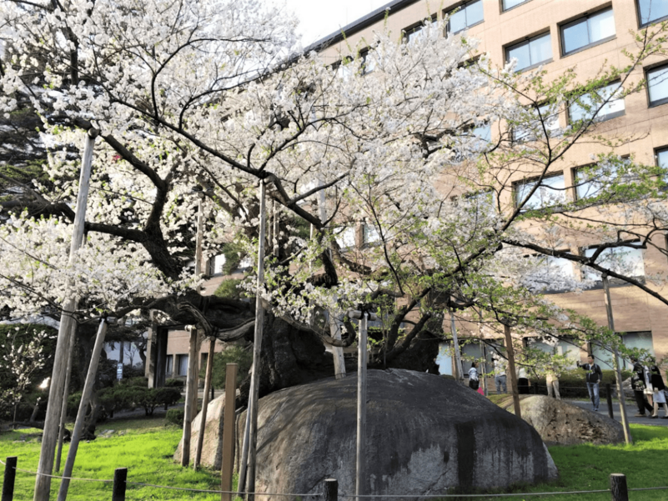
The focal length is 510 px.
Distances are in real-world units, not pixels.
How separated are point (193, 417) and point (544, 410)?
7.58 meters

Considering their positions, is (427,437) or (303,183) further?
(303,183)

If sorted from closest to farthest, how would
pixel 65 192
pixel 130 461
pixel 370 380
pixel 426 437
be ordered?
pixel 426 437, pixel 370 380, pixel 130 461, pixel 65 192

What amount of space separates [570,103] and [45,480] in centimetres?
957

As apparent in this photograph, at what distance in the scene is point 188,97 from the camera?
8.78 meters

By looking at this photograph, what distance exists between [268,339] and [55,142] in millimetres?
6963

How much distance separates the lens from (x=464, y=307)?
32.1 feet

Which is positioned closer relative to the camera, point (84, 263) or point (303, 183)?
point (84, 263)

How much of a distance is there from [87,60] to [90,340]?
14.6 metres

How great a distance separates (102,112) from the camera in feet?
27.3

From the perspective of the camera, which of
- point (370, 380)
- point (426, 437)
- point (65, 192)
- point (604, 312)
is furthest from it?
point (604, 312)

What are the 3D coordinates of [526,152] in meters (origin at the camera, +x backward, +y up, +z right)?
(-9.38, 1.78, 3.49)

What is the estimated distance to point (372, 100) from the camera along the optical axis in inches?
377

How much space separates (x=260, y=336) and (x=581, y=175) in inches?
246

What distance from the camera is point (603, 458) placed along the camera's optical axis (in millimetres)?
9520

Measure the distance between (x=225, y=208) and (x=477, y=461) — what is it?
302 inches

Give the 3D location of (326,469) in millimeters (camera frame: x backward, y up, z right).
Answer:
(-6851, -2929, -104)

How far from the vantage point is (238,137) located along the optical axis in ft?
35.5

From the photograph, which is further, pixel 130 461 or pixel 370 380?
pixel 130 461

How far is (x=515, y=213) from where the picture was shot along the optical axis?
819cm

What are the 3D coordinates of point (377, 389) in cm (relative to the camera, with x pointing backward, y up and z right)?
(-804, -218, 67)

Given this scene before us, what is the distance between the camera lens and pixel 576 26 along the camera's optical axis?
2543cm

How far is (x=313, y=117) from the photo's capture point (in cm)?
1104
